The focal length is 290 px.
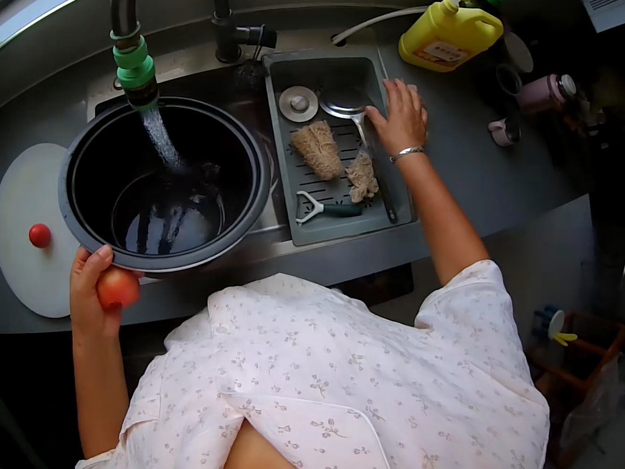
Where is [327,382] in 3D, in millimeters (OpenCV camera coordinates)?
(12, 110, 196)

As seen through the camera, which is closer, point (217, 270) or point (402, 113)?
point (402, 113)

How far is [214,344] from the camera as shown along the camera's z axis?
0.894 ft

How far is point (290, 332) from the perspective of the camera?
25.2cm

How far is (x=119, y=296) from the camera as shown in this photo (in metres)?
0.260

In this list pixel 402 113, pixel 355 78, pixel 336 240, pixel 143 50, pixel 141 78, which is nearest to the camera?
pixel 143 50

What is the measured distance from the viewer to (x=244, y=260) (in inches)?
24.04

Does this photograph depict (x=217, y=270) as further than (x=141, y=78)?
Yes

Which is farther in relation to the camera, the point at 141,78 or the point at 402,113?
the point at 402,113

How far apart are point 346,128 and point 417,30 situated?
10.77 inches

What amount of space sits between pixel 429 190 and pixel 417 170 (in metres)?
0.036

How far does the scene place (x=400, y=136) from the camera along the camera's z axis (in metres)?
0.421

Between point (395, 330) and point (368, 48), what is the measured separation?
0.567 m

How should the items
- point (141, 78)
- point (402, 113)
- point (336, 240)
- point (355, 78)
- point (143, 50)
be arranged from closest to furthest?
point (143, 50), point (141, 78), point (402, 113), point (336, 240), point (355, 78)

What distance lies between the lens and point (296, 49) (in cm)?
51.6

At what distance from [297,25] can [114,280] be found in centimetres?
56.8

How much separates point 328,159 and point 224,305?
369mm

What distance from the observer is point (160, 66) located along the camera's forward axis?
0.467 metres

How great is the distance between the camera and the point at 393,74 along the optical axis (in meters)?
0.566

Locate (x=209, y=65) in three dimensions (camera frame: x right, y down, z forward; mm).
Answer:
(-201, -330, 477)

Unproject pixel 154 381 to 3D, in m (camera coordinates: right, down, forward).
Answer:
(-0.148, 0.143, 0.223)

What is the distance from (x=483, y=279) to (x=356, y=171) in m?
0.379

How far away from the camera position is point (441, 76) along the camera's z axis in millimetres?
594
